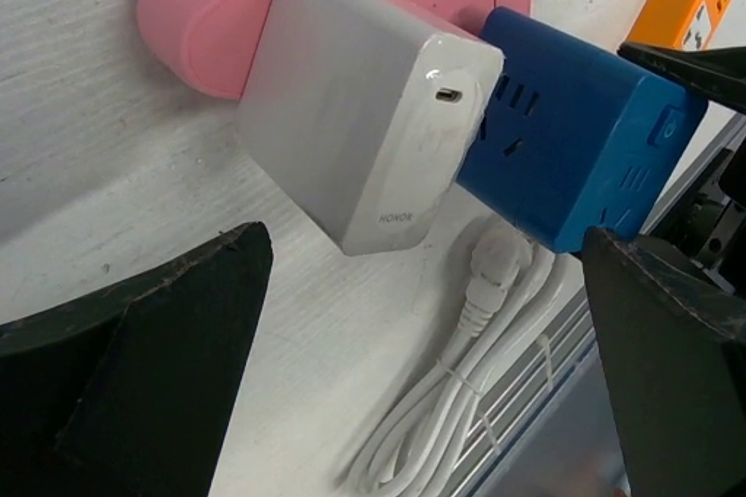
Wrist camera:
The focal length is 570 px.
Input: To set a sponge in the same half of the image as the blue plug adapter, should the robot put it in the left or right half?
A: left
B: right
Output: B
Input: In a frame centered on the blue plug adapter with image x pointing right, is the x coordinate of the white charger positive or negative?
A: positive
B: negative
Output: B
